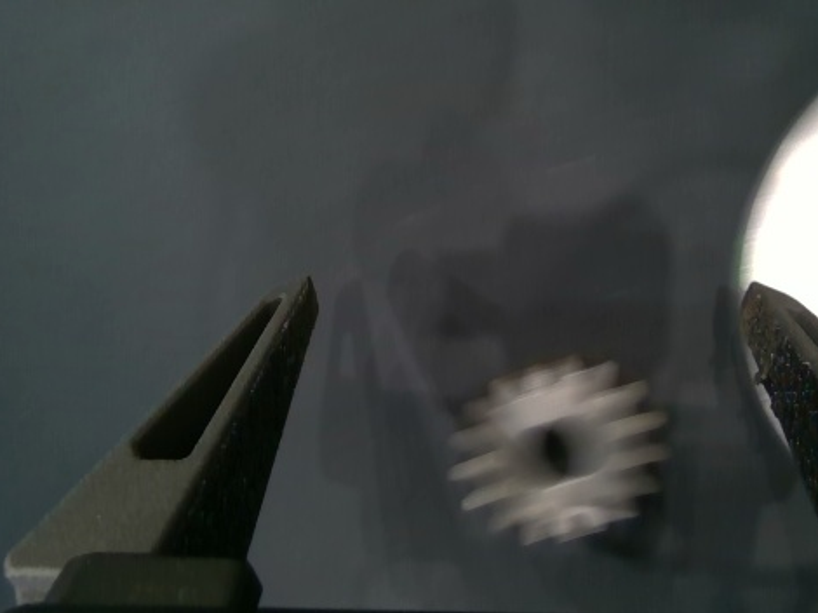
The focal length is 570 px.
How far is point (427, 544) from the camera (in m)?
0.160
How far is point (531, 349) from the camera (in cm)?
15.1
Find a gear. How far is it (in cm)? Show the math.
Pixel: (522, 444)
Opposite edges: (538, 368), (579, 536)
Size in pixels = √((579 - 538)² + (536 - 368)²) = 173 px
True size ≈ 4.7 cm
Depth = focal length × true size / size in pixels = 570 × 4.7 / 173 = 15.5 cm
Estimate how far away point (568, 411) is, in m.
0.147
